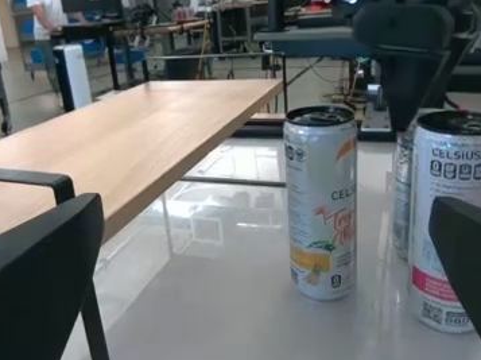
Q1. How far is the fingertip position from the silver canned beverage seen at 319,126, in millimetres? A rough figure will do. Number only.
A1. 224

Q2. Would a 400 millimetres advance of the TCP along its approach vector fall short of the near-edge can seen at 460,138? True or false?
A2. False

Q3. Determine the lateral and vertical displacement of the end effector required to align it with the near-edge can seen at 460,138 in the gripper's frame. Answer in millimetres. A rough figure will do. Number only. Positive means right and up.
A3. (+136, -39)

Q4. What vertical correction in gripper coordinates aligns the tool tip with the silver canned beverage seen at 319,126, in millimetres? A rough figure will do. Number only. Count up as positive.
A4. -48

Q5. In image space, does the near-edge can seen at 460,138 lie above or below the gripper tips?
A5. Above

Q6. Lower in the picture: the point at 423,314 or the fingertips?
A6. The point at 423,314

